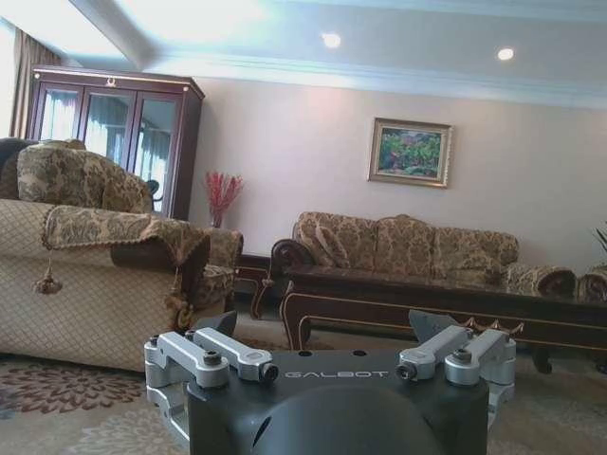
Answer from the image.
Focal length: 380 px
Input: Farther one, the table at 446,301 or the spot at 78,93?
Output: spot at 78,93
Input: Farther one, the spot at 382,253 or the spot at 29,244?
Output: spot at 382,253
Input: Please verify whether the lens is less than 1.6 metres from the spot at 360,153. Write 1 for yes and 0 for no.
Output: 0
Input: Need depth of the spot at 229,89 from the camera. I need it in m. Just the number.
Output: 3.71
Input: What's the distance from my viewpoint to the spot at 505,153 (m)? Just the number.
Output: 3.55
